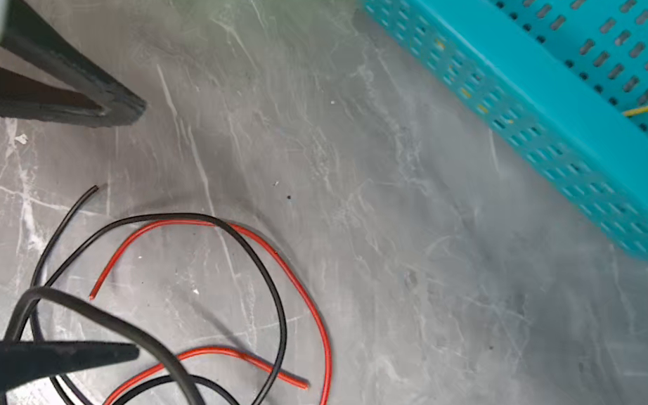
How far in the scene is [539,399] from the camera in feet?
0.824

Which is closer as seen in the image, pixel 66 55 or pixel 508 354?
pixel 66 55

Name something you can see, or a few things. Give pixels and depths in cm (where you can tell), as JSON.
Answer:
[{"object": "grey table", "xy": [516, 383], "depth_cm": 25.2}, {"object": "teal basket", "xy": [465, 70]}]

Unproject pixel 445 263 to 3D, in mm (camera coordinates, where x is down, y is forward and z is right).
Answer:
(29, 260, 59)

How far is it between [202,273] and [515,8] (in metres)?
0.217

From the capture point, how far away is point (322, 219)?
10.22 inches

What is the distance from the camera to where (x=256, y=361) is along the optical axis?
24.3 cm

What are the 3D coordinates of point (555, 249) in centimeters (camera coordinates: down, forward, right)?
(2.2, 26.5, 11.1)

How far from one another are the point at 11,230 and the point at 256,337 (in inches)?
6.06

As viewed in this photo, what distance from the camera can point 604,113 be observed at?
0.540 feet

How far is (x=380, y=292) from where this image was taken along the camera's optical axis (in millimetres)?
255

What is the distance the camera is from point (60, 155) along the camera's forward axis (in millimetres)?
256

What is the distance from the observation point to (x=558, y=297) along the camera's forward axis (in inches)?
10.28

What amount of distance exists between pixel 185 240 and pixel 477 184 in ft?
0.516

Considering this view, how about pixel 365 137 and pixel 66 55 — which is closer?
pixel 66 55

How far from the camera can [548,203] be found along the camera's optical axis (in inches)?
10.61

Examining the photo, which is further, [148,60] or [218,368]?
[148,60]

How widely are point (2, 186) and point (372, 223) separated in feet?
0.708
